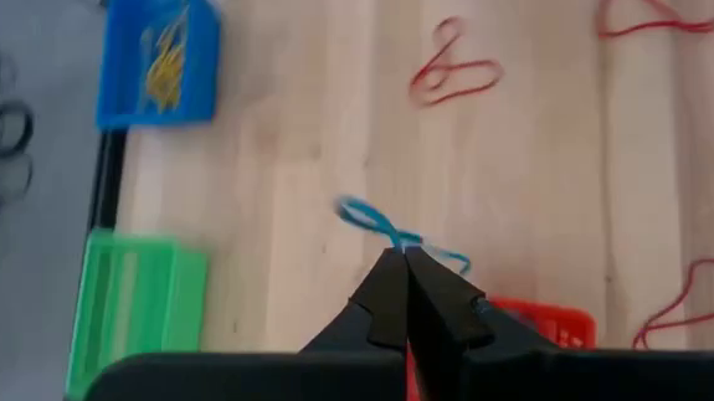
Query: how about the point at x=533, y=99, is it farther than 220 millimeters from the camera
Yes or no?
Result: Yes.
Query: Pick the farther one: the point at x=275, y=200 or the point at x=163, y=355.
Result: The point at x=275, y=200.
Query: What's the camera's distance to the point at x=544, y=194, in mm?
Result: Roughly 308 millimeters.
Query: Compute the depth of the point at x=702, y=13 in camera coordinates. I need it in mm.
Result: Roughly 291 millimeters.
